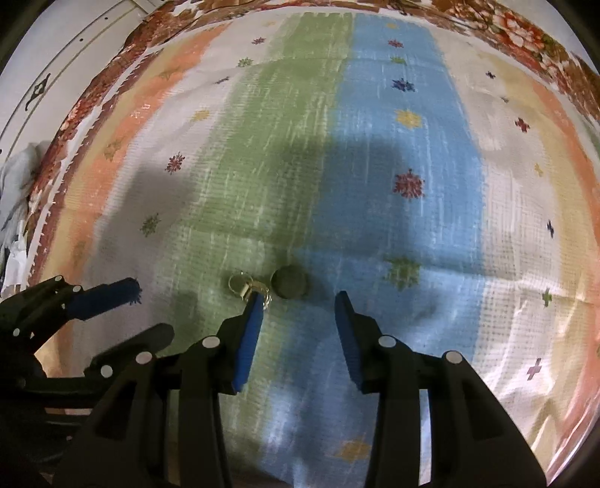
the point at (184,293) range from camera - 0.143 m
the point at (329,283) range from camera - 0.130 m
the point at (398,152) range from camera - 0.144 m
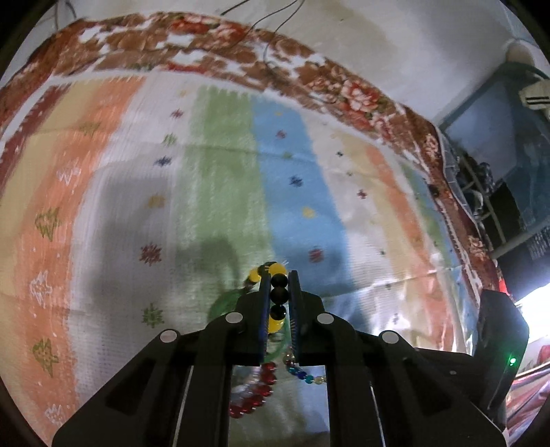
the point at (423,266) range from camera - 0.389 m
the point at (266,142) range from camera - 0.329 m
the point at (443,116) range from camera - 0.904 m
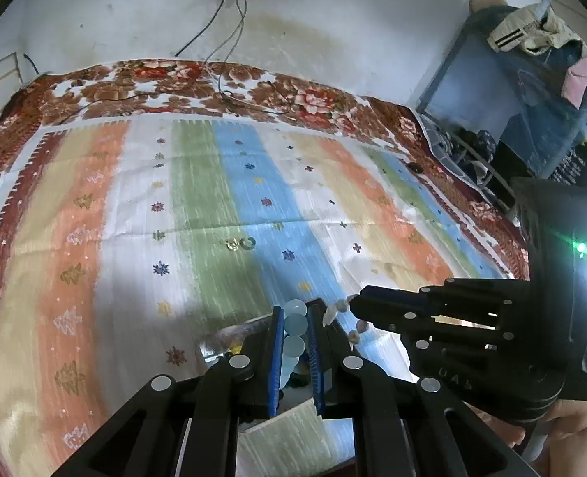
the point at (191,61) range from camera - 0.776 m
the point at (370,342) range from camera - 0.312 m
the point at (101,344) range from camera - 0.194 m
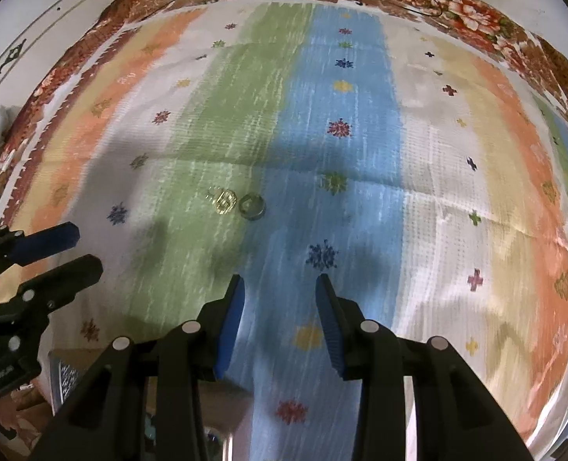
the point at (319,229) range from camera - 0.176 m
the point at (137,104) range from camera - 0.232 m
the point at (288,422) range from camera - 0.131 m
